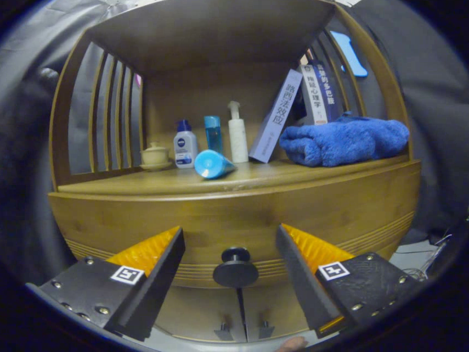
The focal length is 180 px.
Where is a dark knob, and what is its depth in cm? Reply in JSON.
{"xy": [235, 274], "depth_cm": 11.9}
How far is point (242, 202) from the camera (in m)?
0.153
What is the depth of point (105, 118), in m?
0.340
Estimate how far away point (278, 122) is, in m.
0.360
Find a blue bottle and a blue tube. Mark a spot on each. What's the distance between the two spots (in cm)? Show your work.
Blue bottle: pixel (213, 124), depth ≈ 45.4 cm
Blue tube: pixel (213, 164), depth ≈ 19.2 cm
Gap in the image plane ≈ 11.5 cm
Depth gap = 45.4 - 19.2 = 26.2 cm
Straight-line distance = √(gap in the image plane² + depth gap²) = √(11.5² + 26.2²) = 28.6 cm
